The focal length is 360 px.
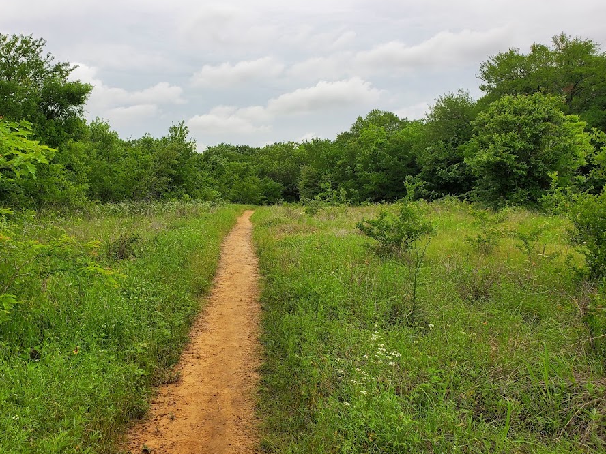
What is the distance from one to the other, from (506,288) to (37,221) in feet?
38.3

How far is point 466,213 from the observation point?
16.9m

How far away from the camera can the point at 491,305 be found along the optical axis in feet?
19.1

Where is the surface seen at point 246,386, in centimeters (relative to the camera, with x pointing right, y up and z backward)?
(-75, -211, -468)

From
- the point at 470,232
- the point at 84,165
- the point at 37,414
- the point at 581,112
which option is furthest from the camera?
the point at 581,112

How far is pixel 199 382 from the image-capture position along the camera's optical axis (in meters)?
4.75

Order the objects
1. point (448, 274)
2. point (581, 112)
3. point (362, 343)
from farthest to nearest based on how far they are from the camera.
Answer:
point (581, 112) → point (448, 274) → point (362, 343)

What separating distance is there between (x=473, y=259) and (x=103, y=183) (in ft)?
79.6

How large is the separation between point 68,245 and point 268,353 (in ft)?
10.3

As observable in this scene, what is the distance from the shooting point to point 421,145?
120 ft

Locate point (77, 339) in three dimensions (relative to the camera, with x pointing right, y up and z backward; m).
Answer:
(-2.93, -1.46, -4.53)

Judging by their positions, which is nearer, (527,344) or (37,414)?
(37,414)

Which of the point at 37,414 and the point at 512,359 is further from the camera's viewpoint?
the point at 512,359

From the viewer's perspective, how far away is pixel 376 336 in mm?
4872

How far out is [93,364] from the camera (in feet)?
13.2

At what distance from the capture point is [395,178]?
38536mm

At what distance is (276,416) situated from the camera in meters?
3.99

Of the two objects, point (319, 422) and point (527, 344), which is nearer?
point (319, 422)

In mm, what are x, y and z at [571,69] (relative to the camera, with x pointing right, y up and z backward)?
(24853, 14619, -34781)

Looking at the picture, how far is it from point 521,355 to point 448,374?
35.4 inches

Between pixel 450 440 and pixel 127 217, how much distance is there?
14448mm

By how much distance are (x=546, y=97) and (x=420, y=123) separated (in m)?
25.8

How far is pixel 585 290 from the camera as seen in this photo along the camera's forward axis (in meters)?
5.45
